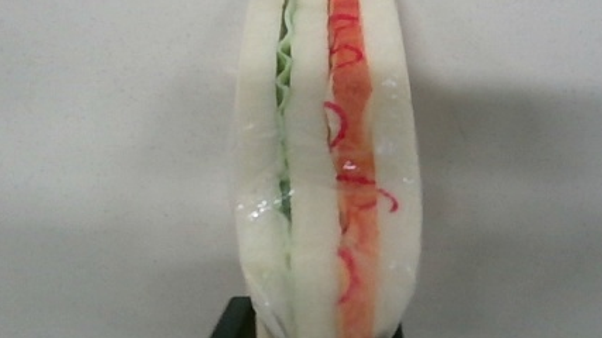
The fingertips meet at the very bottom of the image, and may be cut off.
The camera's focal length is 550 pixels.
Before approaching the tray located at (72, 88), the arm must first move 9.2 cm to the left and 6.9 cm up.
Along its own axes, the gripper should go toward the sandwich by 0.5 cm to the right and 4.3 cm up.
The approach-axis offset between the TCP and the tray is 4.8 cm.
